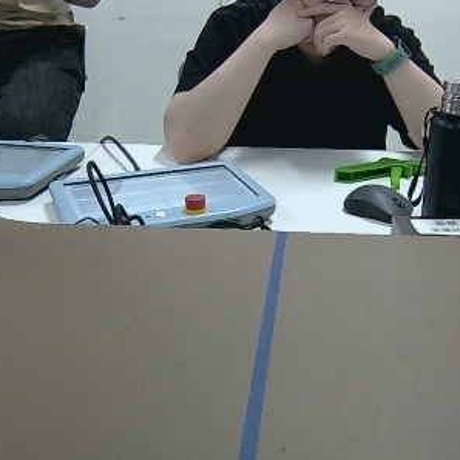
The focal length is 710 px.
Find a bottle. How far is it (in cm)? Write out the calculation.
Position in the image: (456, 133)
Edges: (453, 216), (459, 77)
Size in pixels = √((459 − 453)² + (216 − 77)²) = 139 px
Actual size ≈ 16.7 cm
Distance = focal length × actual size ÷ size in pixels = 710 × 16.7 ÷ 139 = 85.3 cm
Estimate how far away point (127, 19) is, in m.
2.399
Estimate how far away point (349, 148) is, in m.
1.395
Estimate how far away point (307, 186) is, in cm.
118.4
